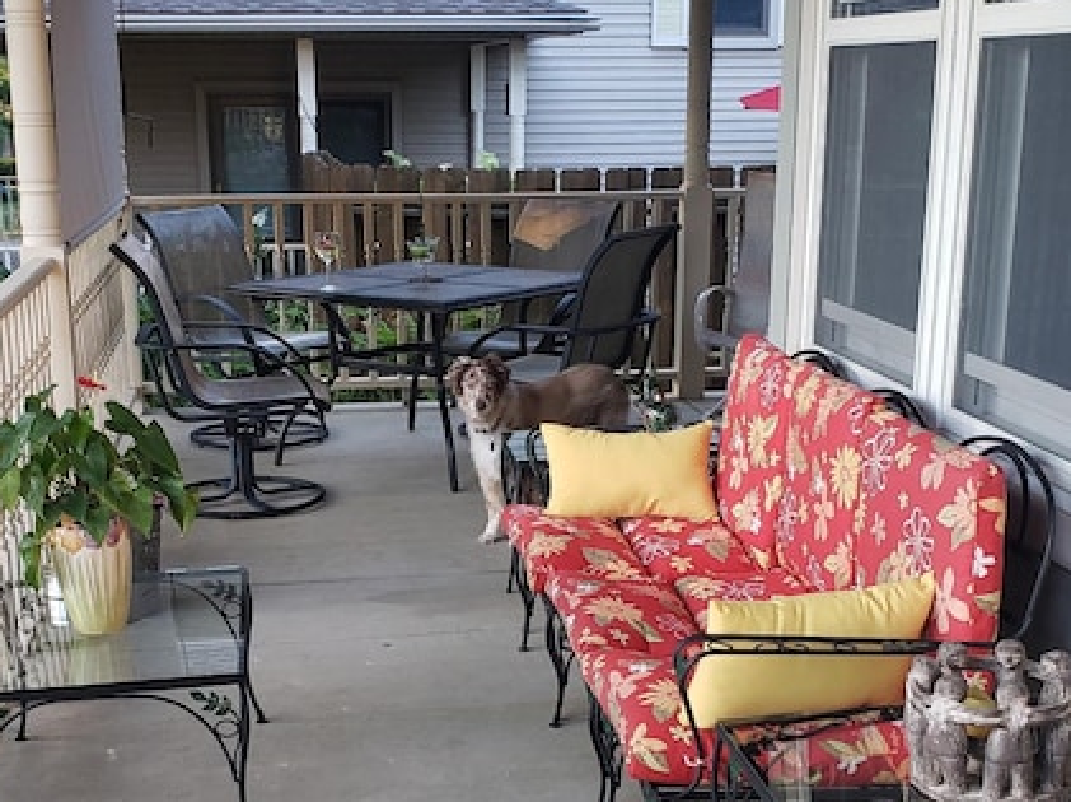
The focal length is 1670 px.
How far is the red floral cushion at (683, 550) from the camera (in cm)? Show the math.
Edge pixels: (620, 526), (763, 572)
Real size ~ 37.2 cm
Size in the image = sqrt((763 - 620)**2 + (572 - 526)**2) = 150 px
Depth = focal length * real size / size in the image = 1670 * 37.2 / 150 = 414.2 cm
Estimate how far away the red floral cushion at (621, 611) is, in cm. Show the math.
Edge pixels: (554, 611), (694, 625)
Real size ~ 30.5 cm
Size in the image = sqrt((694 - 554)**2 + (625 - 611)**2) = 141 px
Depth = focal length * real size / size in the image = 1670 * 30.5 / 141 = 361.2 cm
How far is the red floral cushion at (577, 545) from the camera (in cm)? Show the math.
Edge pixels: (505, 513), (649, 578)
Real size ~ 38.7 cm
Size in the image = sqrt((649 - 505)**2 + (578 - 513)**2) = 158 px
Depth = focal length * real size / size in the image = 1670 * 38.7 / 158 = 409.0 cm
